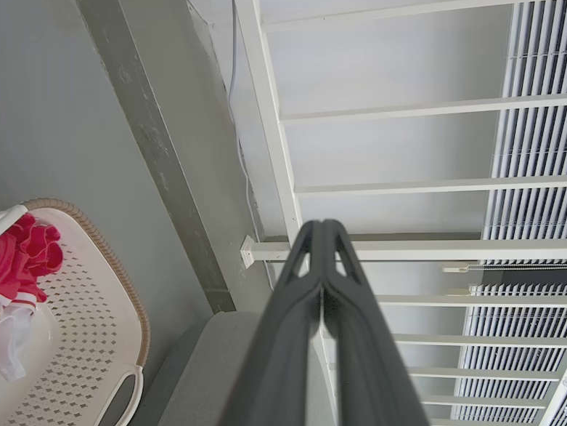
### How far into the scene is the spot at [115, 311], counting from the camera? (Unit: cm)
roughly 51.0 cm

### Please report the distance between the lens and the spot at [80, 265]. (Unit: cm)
roughly 47.0 cm

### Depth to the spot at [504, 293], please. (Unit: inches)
roughly 40.1 in

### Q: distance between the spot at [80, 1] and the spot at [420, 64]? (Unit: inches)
roughly 29.0 in

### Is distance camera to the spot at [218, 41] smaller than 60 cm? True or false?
false

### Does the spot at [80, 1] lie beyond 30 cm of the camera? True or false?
true

